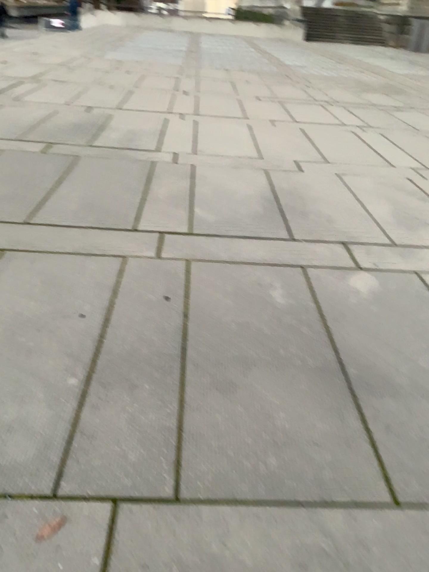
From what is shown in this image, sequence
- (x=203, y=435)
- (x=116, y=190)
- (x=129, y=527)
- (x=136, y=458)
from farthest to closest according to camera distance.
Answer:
(x=116, y=190) > (x=203, y=435) > (x=136, y=458) > (x=129, y=527)

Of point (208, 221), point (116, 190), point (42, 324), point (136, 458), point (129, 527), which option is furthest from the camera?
point (116, 190)

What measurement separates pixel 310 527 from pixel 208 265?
1.75 m

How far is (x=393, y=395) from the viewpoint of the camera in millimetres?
2074

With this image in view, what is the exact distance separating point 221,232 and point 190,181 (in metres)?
1.20

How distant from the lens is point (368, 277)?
3.04 meters

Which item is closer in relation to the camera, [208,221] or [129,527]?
[129,527]

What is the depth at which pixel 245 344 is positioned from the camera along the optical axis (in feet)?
7.61

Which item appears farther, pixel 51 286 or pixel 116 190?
pixel 116 190

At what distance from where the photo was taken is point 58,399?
1894 mm

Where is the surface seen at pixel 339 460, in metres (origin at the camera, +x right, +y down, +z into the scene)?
(0.46, 0.67, 1.75)

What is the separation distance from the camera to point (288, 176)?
4.83 meters

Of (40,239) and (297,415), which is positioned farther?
(40,239)

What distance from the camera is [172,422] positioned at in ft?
6.03

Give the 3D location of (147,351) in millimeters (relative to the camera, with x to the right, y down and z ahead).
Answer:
(-309, 332, 2211)

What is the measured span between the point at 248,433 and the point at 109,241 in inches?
71.4

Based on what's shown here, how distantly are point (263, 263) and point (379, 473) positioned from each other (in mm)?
1606

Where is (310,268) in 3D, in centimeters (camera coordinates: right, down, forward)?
(63, -8, 308)

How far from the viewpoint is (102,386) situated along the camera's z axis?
6.50 ft

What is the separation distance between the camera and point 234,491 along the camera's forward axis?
1.59 metres

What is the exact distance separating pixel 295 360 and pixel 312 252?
1223 mm

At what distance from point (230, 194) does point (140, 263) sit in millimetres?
1578

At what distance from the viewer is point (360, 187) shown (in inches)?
185
